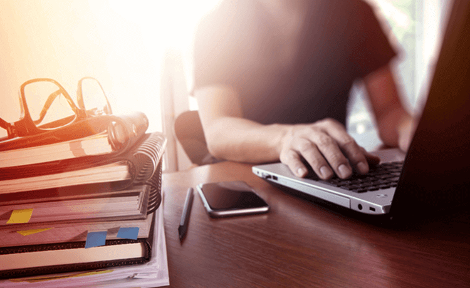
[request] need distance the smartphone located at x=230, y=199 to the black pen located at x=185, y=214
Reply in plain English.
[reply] The real-world distance between the smartphone located at x=230, y=199 and the black pen located at x=185, y=214 is approximately 3.1 inches.
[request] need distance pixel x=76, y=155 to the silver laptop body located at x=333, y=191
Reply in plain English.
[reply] The real-world distance between pixel x=76, y=155 and the silver laptop body located at x=333, y=191 is approximately 13.3 inches.
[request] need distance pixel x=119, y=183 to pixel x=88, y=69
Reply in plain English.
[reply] The real-world distance between pixel x=119, y=183 and pixel x=88, y=69 is approximately 7.0 inches.
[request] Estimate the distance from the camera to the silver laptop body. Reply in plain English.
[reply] The distance from the camera to the silver laptop body is 19.3 inches.
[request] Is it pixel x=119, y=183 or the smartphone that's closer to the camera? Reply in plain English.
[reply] Between the smartphone and pixel x=119, y=183, the nearer to the camera turns out to be pixel x=119, y=183.
